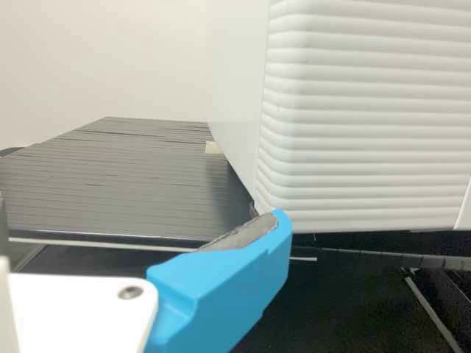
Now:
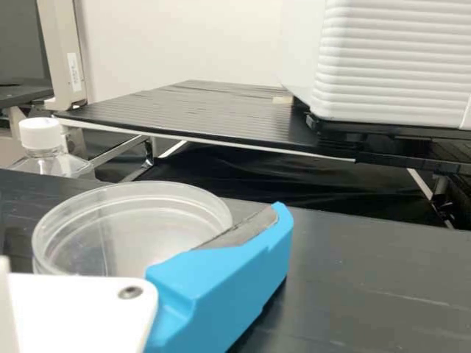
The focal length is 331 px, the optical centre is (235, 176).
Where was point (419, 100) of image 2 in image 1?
[404, 201]
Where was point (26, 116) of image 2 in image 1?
out of view
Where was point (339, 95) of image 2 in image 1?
[297, 202]
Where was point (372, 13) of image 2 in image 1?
[335, 90]
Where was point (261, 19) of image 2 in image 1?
[185, 47]
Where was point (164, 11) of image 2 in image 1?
[72, 38]
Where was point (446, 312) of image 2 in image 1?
out of view
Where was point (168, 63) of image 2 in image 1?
[81, 96]
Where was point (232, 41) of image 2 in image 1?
[155, 70]
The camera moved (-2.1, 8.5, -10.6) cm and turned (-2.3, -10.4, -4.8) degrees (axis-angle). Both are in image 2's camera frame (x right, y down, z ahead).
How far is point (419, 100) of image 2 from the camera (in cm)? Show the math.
In image 1: (404, 201)
Lens distortion: small
Corrected for the turn = (404, 201) rotated by (2.3, 10.4, 4.8) degrees = (485, 208)
Shift in y = 208 - 100 = 108 px
Pixels from centre = 208 - 176 = 32 px
Depth = (focal length × move down - pixels from centre × move ahead) / shift = (331 × 8.5 - 32 × (-10.6)) / 108 = (2813.5 - (-339.2)) / 108 = 3152.7 / 108 = 29.2 cm
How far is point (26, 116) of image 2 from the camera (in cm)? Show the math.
In image 1: out of view, so can't triangulate
Depth ≈ 50.0 cm
